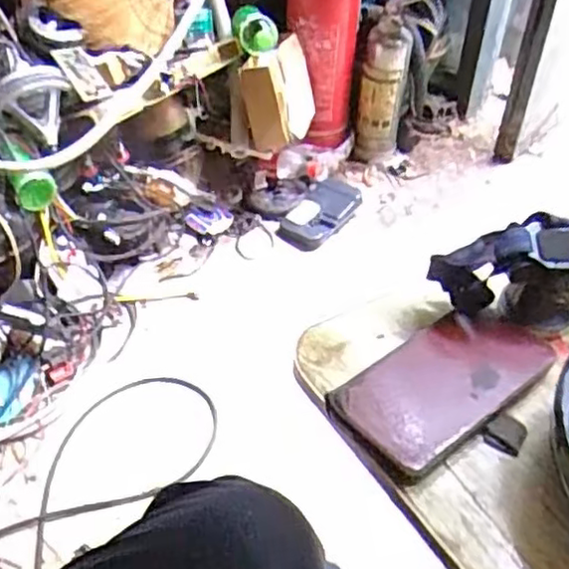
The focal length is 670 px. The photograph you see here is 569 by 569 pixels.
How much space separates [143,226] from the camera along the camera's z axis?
1228mm

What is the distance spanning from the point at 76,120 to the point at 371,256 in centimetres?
62.3

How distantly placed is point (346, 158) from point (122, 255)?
57.6 centimetres

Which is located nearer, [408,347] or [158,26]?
[408,347]

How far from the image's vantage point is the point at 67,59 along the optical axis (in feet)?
3.63

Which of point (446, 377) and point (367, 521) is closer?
point (446, 377)

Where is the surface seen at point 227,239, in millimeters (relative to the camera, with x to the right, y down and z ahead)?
(-116, -91, 1346)

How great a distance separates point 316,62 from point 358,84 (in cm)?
10.0

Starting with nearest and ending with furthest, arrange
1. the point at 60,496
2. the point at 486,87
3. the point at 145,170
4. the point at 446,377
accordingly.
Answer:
the point at 446,377
the point at 60,496
the point at 145,170
the point at 486,87

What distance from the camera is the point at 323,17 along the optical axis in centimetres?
134.0

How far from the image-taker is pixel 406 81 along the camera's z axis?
1447 mm

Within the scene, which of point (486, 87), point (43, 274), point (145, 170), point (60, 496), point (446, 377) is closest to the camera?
point (446, 377)

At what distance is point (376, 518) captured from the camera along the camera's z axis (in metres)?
0.96

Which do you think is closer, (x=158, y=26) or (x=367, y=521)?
(x=367, y=521)

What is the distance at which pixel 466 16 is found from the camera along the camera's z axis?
5.162ft

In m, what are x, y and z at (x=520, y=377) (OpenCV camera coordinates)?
(0.170, 0.067, 0.505)

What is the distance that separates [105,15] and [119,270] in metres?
0.46

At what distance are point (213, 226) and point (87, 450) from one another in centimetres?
52.3

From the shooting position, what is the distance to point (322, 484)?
1.02 m

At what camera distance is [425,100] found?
61.11 inches

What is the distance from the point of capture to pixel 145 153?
124.8 cm

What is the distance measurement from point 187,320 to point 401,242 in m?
0.47

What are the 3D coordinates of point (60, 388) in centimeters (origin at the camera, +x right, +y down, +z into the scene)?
(-36.5, 16.9, 106.6)
